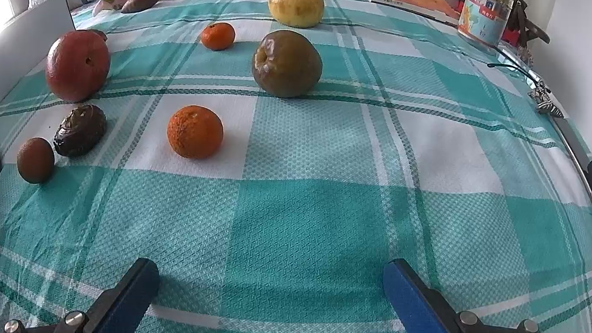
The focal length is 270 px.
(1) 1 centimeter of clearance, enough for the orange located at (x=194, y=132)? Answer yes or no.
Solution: No
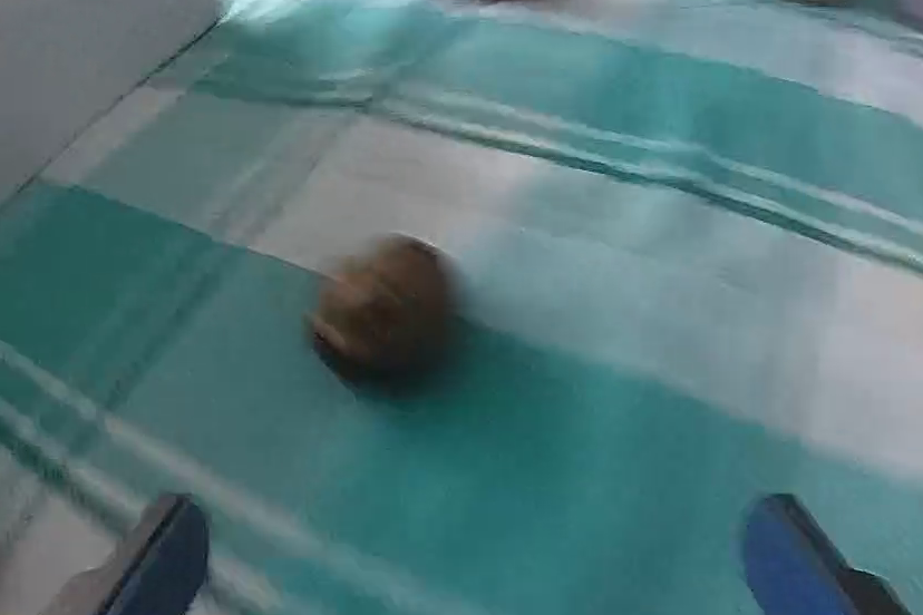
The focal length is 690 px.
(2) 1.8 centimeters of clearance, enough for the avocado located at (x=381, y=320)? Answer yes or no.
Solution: No
